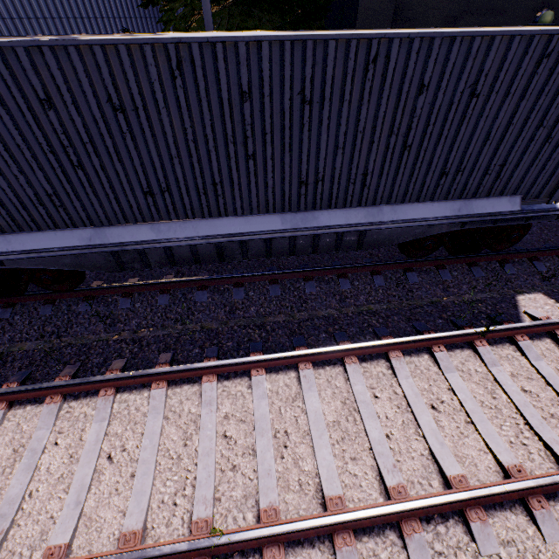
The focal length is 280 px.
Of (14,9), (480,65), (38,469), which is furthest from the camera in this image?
(14,9)

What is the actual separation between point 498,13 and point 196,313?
10.7 m

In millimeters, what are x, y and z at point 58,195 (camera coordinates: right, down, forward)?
(-3426, -1304, 4324)

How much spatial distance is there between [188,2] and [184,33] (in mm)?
3822

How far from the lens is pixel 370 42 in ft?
11.6

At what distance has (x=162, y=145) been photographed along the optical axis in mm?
4055

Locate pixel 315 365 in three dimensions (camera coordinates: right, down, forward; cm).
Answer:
(60, 144, 466)

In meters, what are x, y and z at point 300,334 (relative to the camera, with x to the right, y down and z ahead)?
(0.38, 1.02, 5.24)

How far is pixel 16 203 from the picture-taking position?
4312 millimetres

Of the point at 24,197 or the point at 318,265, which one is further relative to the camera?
the point at 318,265

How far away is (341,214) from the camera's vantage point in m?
5.07

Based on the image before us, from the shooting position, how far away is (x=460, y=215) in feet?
17.4

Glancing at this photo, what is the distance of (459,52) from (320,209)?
277cm

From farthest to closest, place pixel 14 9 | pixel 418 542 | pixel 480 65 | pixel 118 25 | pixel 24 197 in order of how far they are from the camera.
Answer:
pixel 118 25 > pixel 14 9 > pixel 24 197 > pixel 480 65 > pixel 418 542

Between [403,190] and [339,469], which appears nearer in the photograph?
[339,469]

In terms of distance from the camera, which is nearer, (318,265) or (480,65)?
(480,65)

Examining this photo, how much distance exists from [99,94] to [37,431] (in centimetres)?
465

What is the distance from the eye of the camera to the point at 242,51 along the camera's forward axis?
3438 mm

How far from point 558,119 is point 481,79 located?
172 cm

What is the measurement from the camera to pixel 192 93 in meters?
3.68

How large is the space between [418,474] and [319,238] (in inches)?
152

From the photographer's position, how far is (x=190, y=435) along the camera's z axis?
393 cm

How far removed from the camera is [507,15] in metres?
7.29
